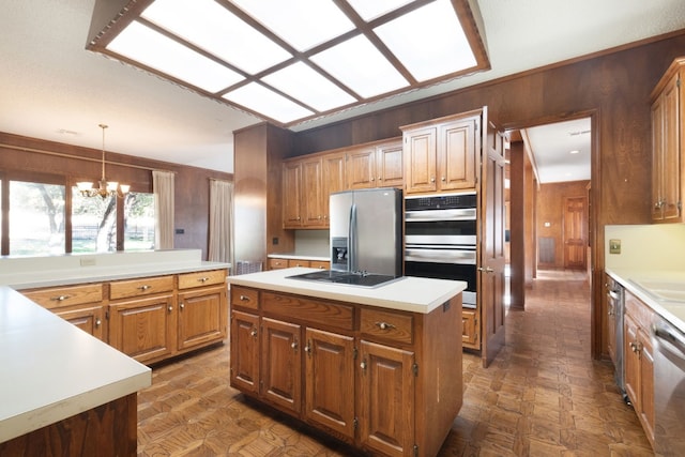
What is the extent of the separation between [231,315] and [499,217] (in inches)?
107

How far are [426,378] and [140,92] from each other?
3866 mm

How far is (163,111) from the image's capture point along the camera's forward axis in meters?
3.87

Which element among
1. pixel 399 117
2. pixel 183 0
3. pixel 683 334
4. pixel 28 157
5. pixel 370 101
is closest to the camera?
pixel 683 334

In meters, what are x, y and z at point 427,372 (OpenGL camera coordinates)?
(0.39, -0.67, -1.43)

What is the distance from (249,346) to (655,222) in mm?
3368

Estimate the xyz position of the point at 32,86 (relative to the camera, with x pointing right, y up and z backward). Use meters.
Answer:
(-3.19, 1.47, -3.18)

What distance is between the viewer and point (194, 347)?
9.89ft

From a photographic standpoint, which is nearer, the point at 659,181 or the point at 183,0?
the point at 183,0

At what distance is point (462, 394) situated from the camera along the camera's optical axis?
2100 mm

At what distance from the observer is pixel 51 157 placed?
5129 mm

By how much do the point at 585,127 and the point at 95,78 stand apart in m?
6.23

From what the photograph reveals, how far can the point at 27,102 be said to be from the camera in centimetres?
355

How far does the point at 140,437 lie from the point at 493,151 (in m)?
3.54

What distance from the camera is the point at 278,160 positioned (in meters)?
4.73

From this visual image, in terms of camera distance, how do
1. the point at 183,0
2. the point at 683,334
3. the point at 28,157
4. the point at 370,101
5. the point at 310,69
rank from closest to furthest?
the point at 683,334 < the point at 183,0 < the point at 310,69 < the point at 370,101 < the point at 28,157

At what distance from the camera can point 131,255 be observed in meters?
2.94

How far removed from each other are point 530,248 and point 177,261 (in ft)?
23.6

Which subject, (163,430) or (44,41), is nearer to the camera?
(163,430)

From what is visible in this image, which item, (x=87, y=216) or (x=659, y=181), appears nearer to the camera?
(x=659, y=181)

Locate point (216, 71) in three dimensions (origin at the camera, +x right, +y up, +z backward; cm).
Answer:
(-93, 116, -228)

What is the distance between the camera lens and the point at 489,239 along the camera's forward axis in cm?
289

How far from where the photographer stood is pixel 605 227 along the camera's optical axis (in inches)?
111
